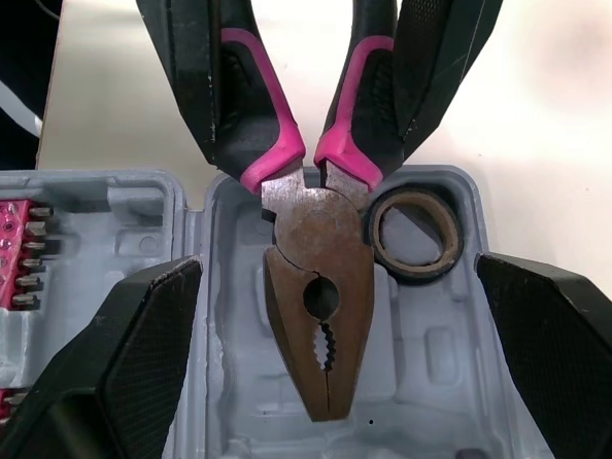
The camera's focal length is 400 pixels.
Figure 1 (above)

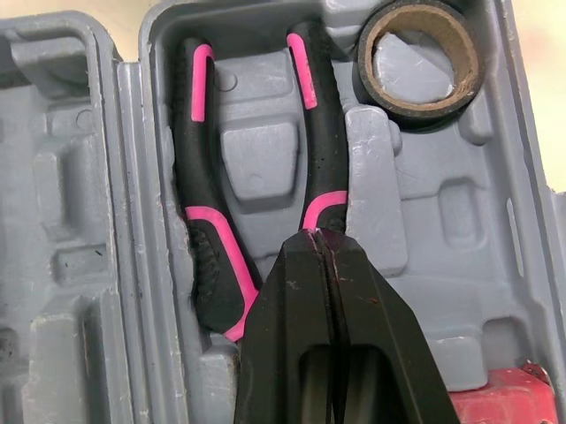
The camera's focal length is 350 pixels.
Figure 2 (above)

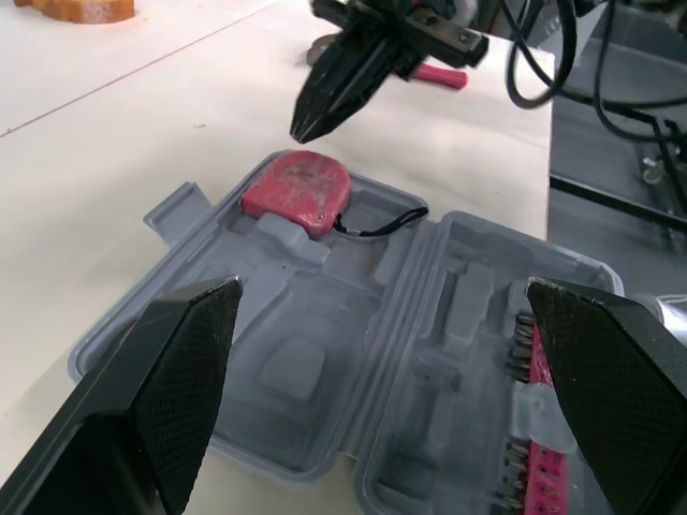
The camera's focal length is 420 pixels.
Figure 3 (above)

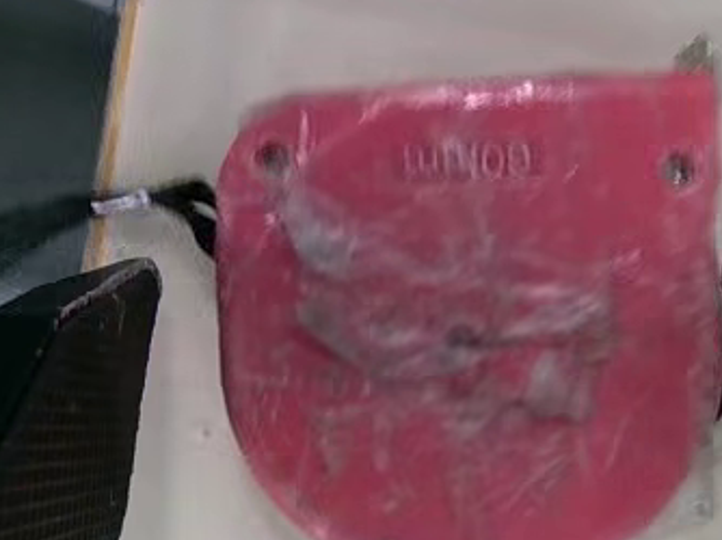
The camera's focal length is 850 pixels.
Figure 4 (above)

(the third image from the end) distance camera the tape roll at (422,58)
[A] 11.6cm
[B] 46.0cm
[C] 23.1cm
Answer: A
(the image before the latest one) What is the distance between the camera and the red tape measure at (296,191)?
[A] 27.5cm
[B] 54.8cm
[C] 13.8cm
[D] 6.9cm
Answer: A
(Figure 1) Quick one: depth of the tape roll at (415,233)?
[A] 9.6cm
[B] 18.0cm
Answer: B
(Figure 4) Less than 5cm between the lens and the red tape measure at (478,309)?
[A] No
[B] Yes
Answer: A
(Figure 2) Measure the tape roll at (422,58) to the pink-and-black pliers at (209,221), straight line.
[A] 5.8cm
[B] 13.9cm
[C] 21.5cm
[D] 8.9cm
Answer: D
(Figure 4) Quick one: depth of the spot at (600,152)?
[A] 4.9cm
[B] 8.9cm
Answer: B
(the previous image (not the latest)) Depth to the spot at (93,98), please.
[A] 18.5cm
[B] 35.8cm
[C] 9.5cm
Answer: B
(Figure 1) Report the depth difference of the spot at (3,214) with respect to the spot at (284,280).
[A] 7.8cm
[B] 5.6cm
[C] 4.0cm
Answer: A
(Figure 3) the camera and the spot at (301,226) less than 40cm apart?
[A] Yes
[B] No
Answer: A
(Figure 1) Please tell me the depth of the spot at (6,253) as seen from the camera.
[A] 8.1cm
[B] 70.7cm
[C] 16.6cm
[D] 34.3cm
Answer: C
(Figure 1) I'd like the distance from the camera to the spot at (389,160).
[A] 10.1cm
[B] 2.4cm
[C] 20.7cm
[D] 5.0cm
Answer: A
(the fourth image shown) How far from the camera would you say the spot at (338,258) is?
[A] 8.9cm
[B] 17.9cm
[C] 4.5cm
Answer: A
